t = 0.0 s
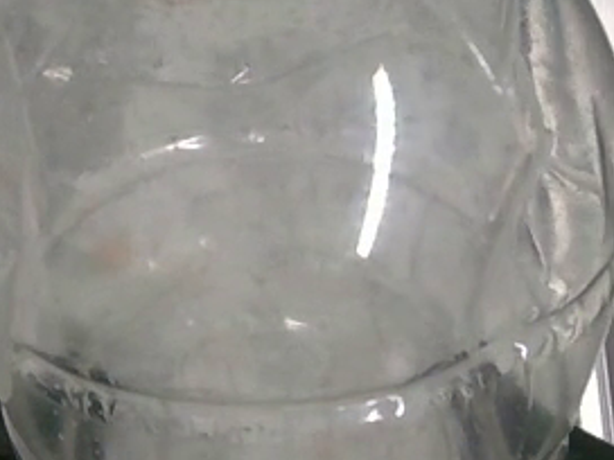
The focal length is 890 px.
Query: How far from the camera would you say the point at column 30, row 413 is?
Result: 11.3cm.
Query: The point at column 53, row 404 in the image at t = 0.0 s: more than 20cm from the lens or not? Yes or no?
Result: No.
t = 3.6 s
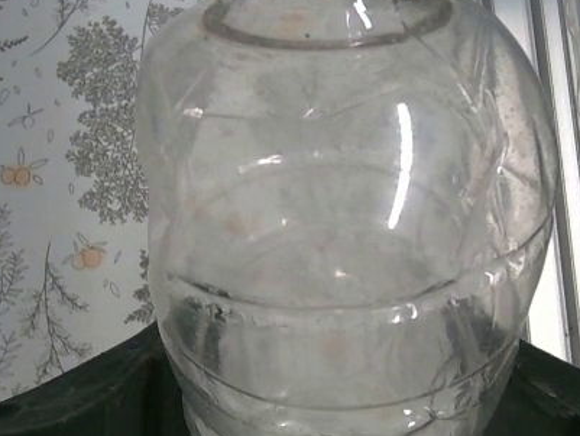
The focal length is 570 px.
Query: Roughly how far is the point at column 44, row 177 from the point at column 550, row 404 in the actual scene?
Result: 31.1cm.
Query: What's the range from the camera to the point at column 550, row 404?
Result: 7.5cm.
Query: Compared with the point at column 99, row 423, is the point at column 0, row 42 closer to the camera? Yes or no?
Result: No.
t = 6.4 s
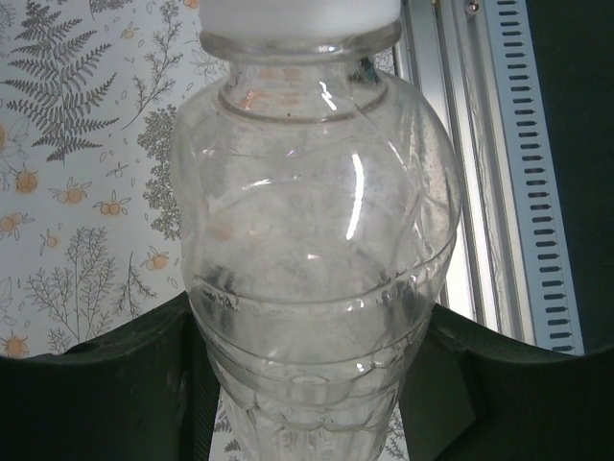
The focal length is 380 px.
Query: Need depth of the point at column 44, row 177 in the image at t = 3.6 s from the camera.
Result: 32.8cm.
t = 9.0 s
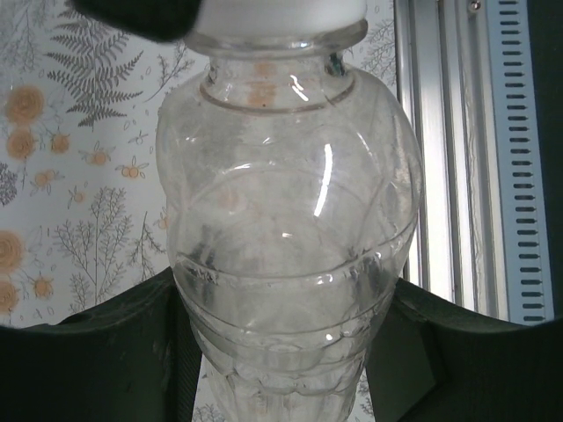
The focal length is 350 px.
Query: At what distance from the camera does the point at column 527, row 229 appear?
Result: 31.7cm.
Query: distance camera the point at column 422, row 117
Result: 33.2cm.
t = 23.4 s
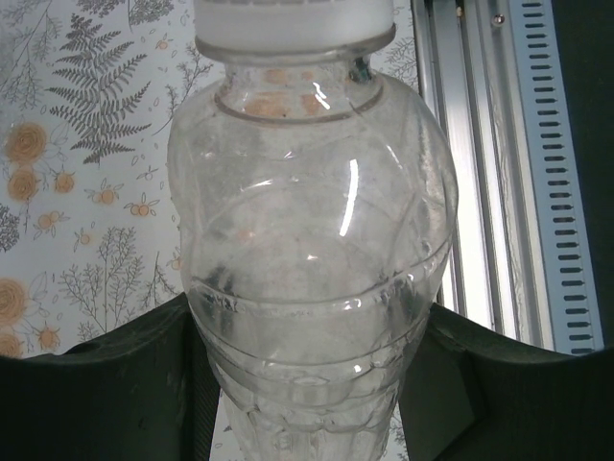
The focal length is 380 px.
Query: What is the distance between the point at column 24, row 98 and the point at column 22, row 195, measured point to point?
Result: 9.6cm.
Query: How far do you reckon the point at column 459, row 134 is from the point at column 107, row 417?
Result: 34.9cm.
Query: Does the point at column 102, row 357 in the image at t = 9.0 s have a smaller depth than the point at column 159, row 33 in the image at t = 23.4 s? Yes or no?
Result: Yes.
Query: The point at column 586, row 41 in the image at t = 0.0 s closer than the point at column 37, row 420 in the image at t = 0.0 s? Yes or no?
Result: No.
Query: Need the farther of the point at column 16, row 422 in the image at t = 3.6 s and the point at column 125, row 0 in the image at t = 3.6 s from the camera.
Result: The point at column 125, row 0 in the image at t = 3.6 s.
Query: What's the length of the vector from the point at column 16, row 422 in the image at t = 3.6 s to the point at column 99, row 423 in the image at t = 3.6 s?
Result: 1.1cm.
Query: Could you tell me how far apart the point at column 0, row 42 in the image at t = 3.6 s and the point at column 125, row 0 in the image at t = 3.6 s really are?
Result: 7.5cm.
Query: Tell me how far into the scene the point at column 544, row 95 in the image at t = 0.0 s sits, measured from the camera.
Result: 32.6cm.
